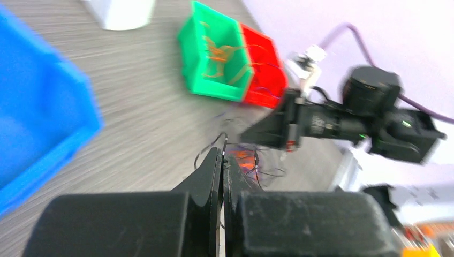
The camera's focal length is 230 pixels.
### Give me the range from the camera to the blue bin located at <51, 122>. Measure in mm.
286

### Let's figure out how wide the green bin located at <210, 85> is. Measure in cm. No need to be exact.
17

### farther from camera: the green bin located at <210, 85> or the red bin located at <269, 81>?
red bin

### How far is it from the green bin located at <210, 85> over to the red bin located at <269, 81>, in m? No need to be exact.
0.20

